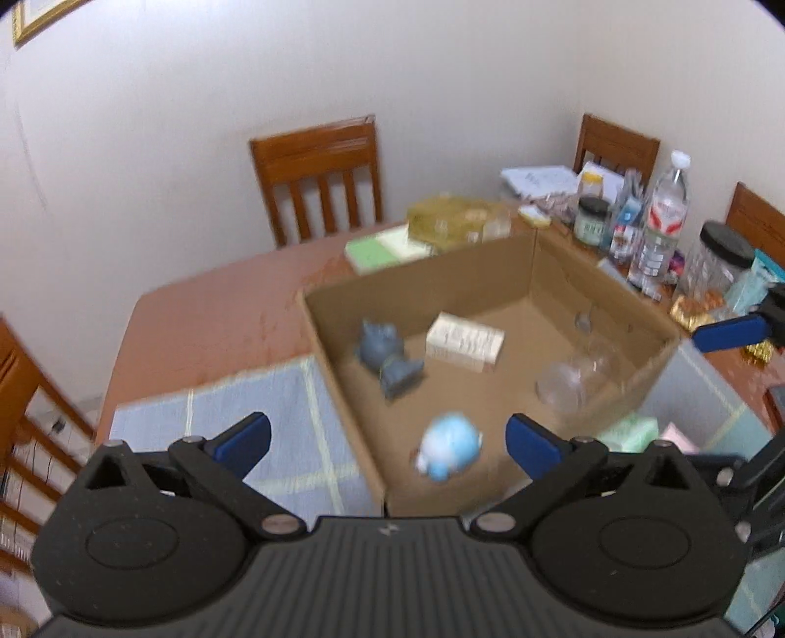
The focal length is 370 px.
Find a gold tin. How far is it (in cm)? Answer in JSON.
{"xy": [451, 221], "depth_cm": 48.6}
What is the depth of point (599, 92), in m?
1.02
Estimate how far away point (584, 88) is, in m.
1.08
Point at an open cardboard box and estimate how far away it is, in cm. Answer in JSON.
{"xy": [421, 279], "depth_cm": 37.7}
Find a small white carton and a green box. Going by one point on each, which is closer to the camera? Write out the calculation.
Small white carton: pixel (466, 340), depth ≈ 38.3 cm
Green box: pixel (382, 250), depth ≈ 55.4 cm
Comparison: 38.3 < 55.4
Answer: small white carton
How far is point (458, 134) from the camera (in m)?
1.13
